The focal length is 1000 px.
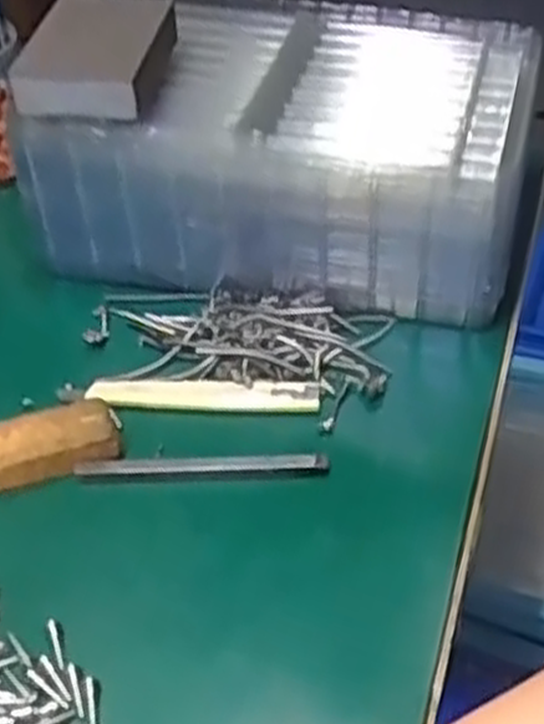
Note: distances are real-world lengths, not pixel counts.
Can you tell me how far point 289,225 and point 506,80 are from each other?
15.1cm

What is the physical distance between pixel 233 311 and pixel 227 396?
61 millimetres

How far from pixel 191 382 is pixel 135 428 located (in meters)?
0.04

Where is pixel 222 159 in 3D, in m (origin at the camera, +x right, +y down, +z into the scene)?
(-0.026, -0.104, 0.533)

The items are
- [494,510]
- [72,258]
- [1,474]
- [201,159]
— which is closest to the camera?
[1,474]

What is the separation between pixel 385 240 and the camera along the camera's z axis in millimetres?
543

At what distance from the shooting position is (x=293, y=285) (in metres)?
0.58

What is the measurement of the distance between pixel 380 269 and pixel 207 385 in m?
0.12

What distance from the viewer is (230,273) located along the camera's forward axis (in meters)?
0.59

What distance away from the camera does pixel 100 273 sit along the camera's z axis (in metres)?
0.60

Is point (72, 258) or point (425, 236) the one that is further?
point (72, 258)

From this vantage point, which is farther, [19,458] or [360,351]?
[360,351]

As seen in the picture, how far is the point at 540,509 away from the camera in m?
0.82

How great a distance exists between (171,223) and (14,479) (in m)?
0.17

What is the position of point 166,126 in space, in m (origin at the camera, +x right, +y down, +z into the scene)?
(-0.056, -0.124, 0.545)

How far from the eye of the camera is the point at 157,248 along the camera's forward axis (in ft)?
1.92

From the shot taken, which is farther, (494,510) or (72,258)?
(494,510)

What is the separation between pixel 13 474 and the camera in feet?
1.58

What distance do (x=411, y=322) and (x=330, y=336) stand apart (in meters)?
0.05

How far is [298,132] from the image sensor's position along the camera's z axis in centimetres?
53.3

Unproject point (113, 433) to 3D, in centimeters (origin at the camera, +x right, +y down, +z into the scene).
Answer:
(-7.8, 3.6, 49.5)

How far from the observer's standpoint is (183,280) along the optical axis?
599 millimetres

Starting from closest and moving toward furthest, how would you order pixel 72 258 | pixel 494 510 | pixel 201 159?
pixel 201 159, pixel 72 258, pixel 494 510
